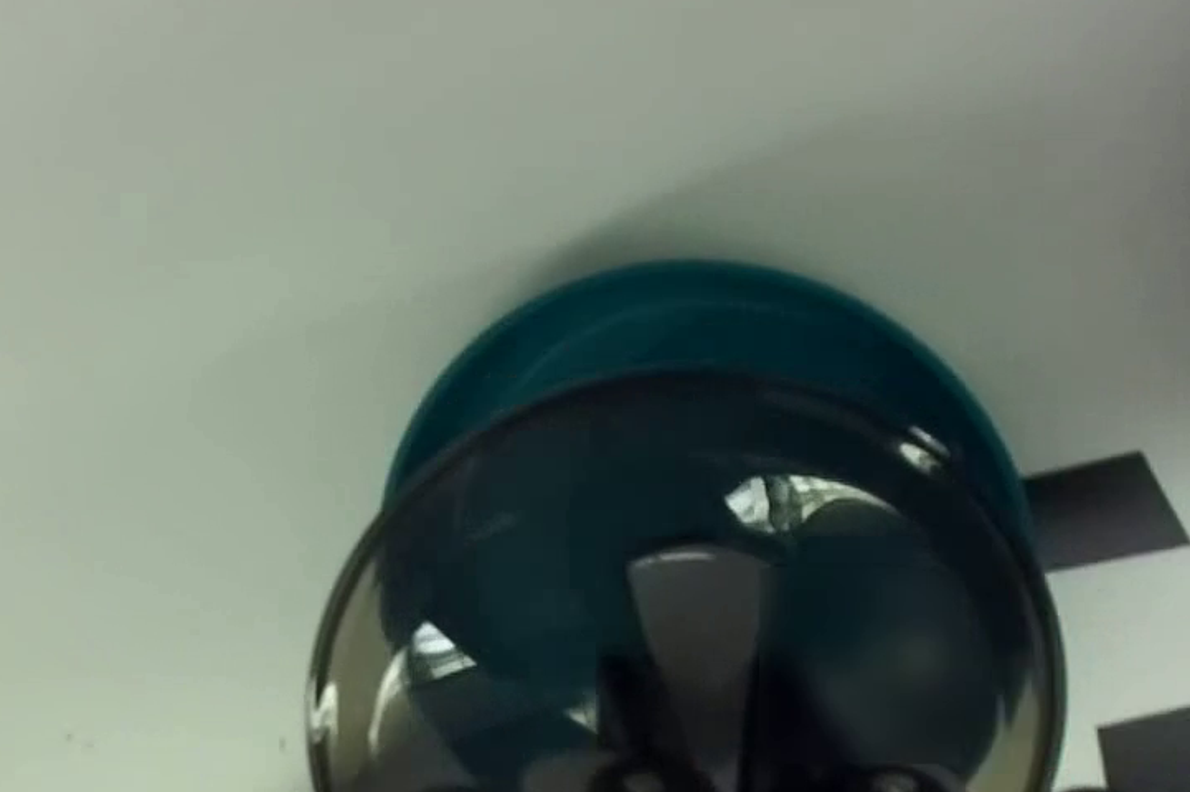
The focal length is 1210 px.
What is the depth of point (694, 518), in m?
0.166
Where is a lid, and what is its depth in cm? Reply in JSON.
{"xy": [687, 523], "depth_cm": 16.6}
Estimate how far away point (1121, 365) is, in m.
0.198
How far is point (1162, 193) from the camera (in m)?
0.189
